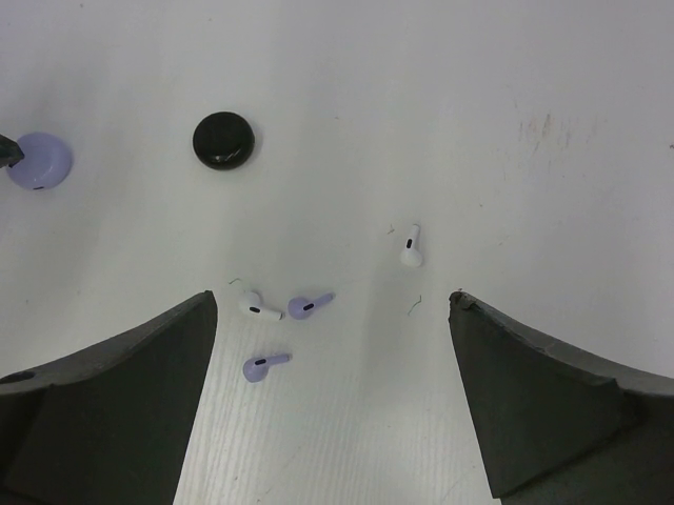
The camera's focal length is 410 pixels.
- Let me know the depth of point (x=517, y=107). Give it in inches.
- roughly 13.1 inches
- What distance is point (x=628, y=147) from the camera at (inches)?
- roughly 12.5 inches
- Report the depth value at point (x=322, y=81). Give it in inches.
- roughly 13.8 inches
